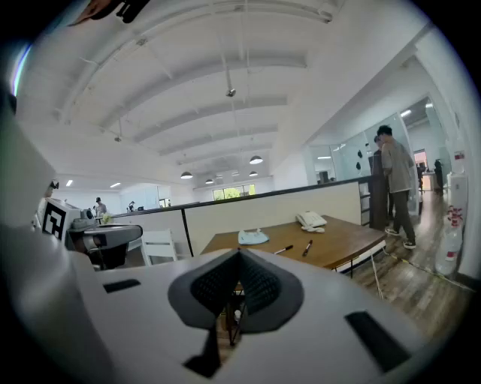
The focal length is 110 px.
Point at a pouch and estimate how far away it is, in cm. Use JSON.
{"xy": [254, 237], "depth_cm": 66.7}
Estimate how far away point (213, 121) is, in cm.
336.8
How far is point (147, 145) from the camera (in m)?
3.49
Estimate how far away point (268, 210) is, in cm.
92.3
